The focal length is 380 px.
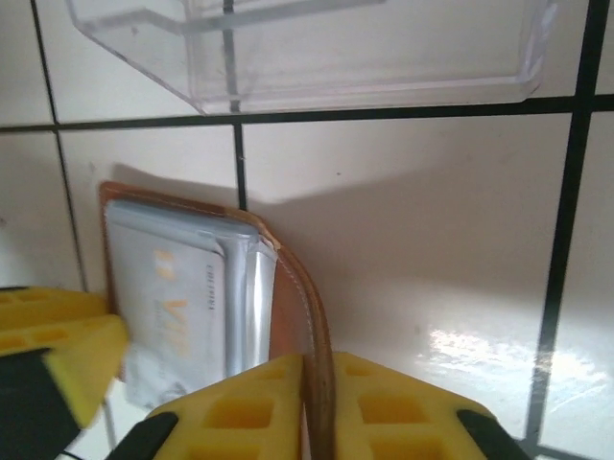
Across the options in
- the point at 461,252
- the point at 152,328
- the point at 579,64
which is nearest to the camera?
the point at 579,64

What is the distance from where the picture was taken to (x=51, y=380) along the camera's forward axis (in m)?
0.124

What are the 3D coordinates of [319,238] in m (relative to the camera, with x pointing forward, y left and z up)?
(0.128, -0.004, -0.001)

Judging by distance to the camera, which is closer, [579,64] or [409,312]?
[579,64]

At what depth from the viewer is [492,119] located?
99 mm

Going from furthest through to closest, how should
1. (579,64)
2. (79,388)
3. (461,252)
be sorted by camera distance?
(79,388) > (461,252) > (579,64)

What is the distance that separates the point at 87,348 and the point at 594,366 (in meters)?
0.162

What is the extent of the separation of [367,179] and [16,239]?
0.201m

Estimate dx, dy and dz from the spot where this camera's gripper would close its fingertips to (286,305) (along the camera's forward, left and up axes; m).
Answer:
(0.037, 0.009, 0.010)

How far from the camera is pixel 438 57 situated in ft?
0.328

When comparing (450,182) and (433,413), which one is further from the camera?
(450,182)

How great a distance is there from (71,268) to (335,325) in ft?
0.471

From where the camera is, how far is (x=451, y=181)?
10.6 cm

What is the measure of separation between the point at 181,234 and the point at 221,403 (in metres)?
0.079

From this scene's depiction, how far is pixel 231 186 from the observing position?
0.138 m

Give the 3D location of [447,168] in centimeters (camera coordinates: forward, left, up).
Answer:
(10.6, -4.0, 1.9)

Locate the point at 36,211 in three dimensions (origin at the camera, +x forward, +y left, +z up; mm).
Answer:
(193, 139, 12)

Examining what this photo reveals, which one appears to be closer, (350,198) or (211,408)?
(211,408)

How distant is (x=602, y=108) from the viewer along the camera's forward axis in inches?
3.49

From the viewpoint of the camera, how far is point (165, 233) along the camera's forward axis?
0.138 m

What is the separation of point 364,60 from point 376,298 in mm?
73

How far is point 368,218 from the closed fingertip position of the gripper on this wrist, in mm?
50

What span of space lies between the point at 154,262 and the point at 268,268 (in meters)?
0.046

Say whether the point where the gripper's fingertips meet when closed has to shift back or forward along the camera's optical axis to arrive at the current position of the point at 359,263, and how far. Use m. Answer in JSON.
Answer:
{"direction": "forward", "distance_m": 0.031}

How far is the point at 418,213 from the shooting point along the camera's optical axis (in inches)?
4.43

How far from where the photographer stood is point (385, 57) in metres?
0.106

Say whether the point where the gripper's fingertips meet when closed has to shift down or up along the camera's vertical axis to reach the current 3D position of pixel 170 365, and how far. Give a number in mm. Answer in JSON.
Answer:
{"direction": "down", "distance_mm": 20}
